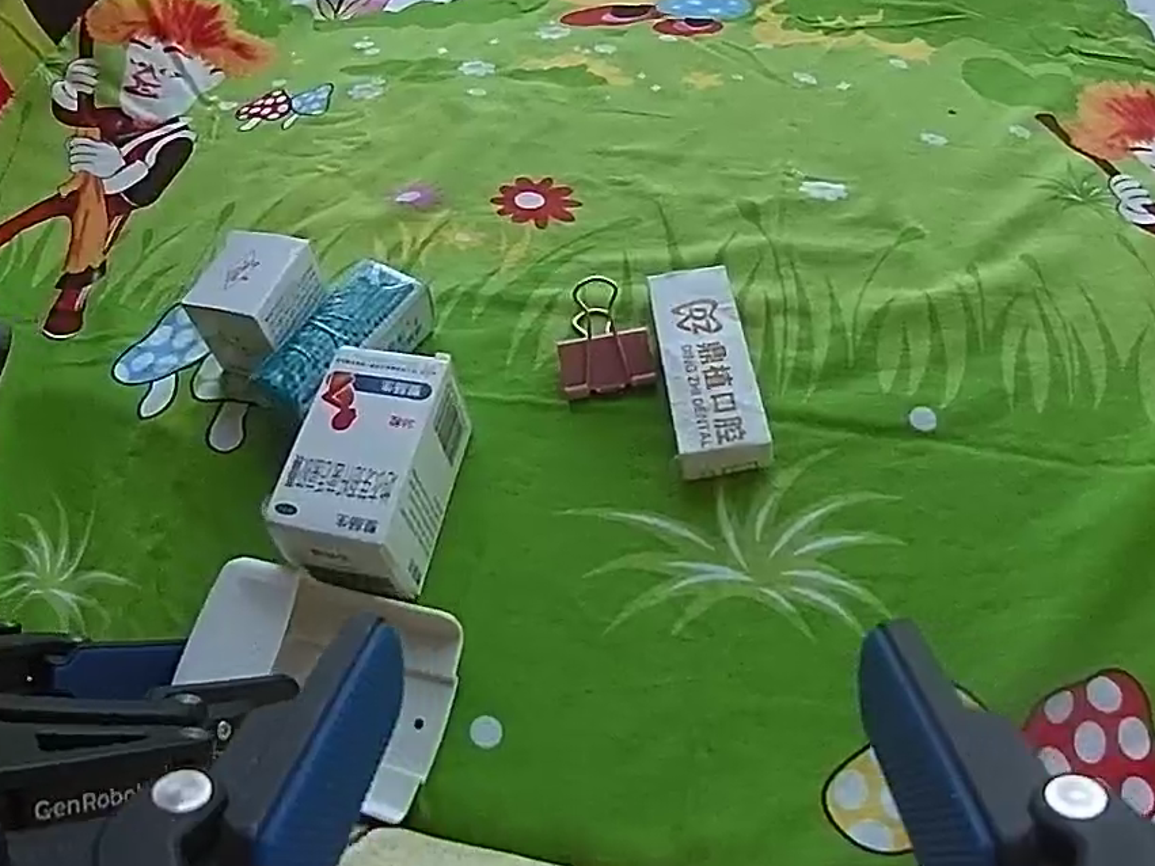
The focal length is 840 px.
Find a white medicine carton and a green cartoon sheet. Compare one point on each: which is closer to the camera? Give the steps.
White medicine carton: at (367, 483), depth ≈ 23.5 cm
Green cartoon sheet: at (1121, 250), depth ≈ 33.0 cm
Comparison: 23.5 < 33.0
Closer to the camera: white medicine carton
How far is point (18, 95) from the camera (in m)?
0.362
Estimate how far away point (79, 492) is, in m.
0.281
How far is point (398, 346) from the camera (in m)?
0.297
